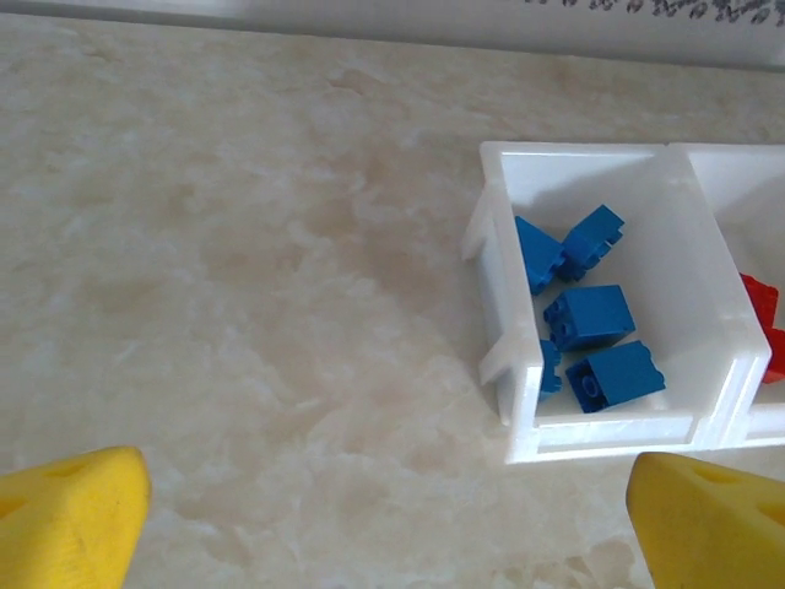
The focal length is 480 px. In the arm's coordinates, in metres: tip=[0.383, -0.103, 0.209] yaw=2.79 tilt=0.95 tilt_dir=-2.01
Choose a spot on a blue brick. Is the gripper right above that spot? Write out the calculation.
Blue brick: pixel (593, 238)
Where the gripper would land: (343, 524)
Error right in the image ≈ 0.147 m
Error up in the image ≈ 0.163 m
Image right, in the arm's axes = (cos(yaw), sin(yaw)) = (cos(2.79), sin(2.79)) = (-0.939, 0.344)
Image up, in the arm's axes = (-sin(yaw), cos(yaw)) = (-0.344, -0.939)
Move = error right · image right + error up · image up = 0.147 · (-0.939, 0.344) + 0.163 · (-0.344, -0.939) = (-0.194, -0.102) m
Goal = tip + move = (0.383, -0.103) + (-0.194, -0.102) = (0.189, -0.205) m
Length of the move = √((-0.194)² + (-0.102)²) = 0.219 m
Lined up (within 0.02 m)? 0.219 ≥ 0.02, so no
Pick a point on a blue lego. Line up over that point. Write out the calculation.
Blue lego: pixel (617, 374)
Where the gripper would land: (343, 524)
Error right in the image ≈ 0.154 m
Error up in the image ≈ 0.079 m
Image right, in the arm's axes = (cos(yaw), sin(yaw)) = (cos(2.79), sin(2.79)) = (-0.939, 0.344)
Image up, in the arm's axes = (-sin(yaw), cos(yaw)) = (-0.344, -0.939)
Move = error right · image right + error up · image up = 0.154 · (-0.939, 0.344) + 0.079 · (-0.344, -0.939) = (-0.172, -0.021) m
Goal = tip + move = (0.383, -0.103) + (-0.172, -0.021) = (0.211, -0.124) m
Length of the move = √((-0.172)² + (-0.021)²) = 0.173 m
Lined up before the move (within 0.02 m)? 0.173 ≥ 0.02, so no
